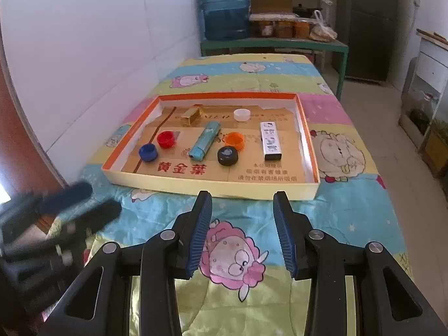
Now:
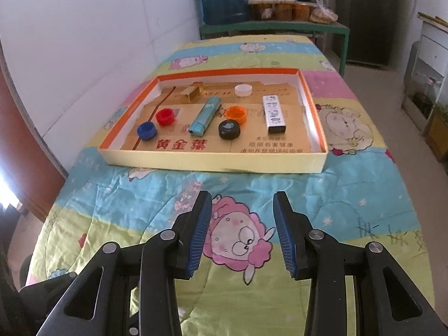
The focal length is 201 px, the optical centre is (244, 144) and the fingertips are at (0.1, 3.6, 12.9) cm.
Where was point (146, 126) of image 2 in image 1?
[148, 148]
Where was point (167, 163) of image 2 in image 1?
[168, 186]
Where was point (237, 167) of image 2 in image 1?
[235, 193]
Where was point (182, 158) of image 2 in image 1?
[182, 182]
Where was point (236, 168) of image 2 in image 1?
[233, 195]
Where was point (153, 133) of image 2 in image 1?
[154, 155]
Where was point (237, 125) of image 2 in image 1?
[236, 152]
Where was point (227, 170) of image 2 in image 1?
[224, 196]
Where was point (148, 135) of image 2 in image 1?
[149, 157]
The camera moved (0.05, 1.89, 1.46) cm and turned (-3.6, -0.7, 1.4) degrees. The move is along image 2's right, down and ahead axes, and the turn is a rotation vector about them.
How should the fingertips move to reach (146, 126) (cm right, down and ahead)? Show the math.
In image 1: (148, 148)
Lens distortion: too large to triangulate
Depth ~ 28.9 cm
Right of the camera ~ -15.3 cm
Down from the camera ~ -2.8 cm
From the fingertips = (right, down, depth) - fingertips = (-15.3, -2.8, 28.9) - (0.1, 3.6, 12.9) = (-15.4, -6.4, 16.0) cm
Would the fingertips close on that exact spot? no
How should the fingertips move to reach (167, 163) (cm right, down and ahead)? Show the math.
In image 1: (168, 186)
Lens distortion: too large to triangulate
Depth ~ 22.8 cm
Right of the camera ~ -9.2 cm
Down from the camera ~ 2.3 cm
From the fingertips = (right, down, depth) - fingertips = (-9.2, 2.3, 22.8) - (0.1, 3.6, 12.9) = (-9.3, -1.3, 9.9) cm
Would the fingertips close on that exact spot? no
